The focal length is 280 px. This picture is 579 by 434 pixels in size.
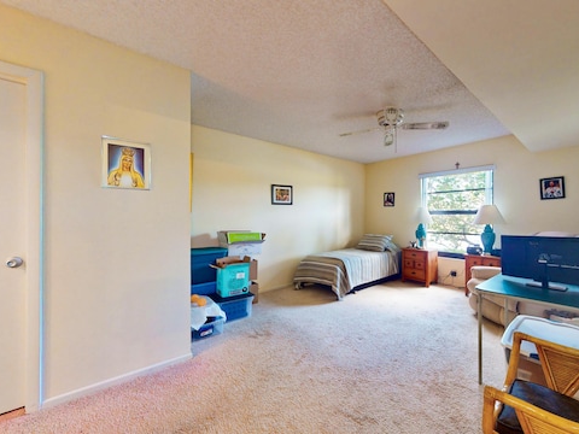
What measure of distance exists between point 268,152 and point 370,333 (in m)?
3.12

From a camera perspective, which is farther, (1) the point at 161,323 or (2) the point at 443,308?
(2) the point at 443,308

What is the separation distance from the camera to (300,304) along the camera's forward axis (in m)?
3.79

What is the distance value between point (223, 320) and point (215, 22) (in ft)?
8.42

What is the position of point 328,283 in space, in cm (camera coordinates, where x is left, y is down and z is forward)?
(-62, 100, 407)

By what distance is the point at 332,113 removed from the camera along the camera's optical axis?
315cm

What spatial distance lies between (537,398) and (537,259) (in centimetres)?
124

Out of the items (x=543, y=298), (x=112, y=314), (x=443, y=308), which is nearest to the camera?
(x=543, y=298)

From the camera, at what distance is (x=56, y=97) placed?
1929 mm

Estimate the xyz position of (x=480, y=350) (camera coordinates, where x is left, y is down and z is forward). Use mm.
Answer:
(-1429, 989, 1890)

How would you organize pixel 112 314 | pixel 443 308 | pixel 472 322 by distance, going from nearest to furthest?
pixel 112 314
pixel 472 322
pixel 443 308

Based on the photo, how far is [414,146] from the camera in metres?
4.46

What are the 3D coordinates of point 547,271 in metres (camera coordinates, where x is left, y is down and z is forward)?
(-1.90, 0.40, 1.81)

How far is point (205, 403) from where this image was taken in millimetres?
1883

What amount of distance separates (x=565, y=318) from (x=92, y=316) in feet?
12.3

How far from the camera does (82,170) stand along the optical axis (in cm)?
200

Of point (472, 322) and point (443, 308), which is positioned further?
point (443, 308)

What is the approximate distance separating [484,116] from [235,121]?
302cm

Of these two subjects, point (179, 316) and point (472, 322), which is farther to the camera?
point (472, 322)

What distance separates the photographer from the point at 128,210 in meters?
2.15

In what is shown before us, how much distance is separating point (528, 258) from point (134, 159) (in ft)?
10.0

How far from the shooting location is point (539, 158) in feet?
11.8

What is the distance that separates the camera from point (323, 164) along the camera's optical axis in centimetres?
531
